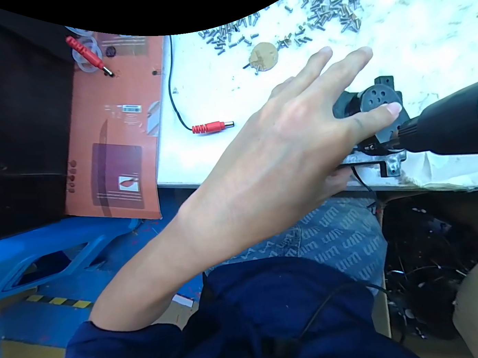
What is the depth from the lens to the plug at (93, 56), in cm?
22.2
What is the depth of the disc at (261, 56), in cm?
21.3
